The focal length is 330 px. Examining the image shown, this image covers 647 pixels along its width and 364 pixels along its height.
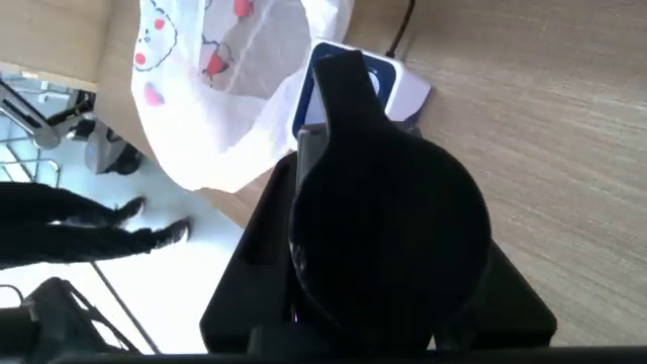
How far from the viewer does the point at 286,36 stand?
388 mm

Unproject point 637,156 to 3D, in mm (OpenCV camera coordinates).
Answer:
(209, -17, 216)

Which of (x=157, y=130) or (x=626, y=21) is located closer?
(x=626, y=21)

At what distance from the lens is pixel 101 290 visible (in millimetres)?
2055

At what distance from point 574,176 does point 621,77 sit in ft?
0.237

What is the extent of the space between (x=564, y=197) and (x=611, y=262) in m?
0.050

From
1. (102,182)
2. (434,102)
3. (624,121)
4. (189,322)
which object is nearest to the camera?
(624,121)

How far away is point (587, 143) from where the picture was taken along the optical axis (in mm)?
231

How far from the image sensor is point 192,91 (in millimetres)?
406

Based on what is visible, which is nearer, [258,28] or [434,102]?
[434,102]

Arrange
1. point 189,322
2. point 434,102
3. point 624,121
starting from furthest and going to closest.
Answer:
point 189,322 > point 434,102 > point 624,121

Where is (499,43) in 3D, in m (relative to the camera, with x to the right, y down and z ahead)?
(0.144, -0.111, 0.265)

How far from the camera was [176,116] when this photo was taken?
39.2 centimetres

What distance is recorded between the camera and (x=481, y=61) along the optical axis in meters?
0.272

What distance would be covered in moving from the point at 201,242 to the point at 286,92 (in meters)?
1.469

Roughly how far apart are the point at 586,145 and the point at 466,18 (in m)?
0.139

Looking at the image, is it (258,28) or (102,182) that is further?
(102,182)

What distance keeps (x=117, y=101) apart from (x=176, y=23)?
1.139 ft

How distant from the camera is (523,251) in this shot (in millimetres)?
250

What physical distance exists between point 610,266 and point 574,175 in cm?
6.5

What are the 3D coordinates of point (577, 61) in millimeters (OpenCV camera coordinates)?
(185, -87, 236)

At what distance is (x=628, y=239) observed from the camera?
0.713ft

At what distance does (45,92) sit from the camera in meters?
2.065
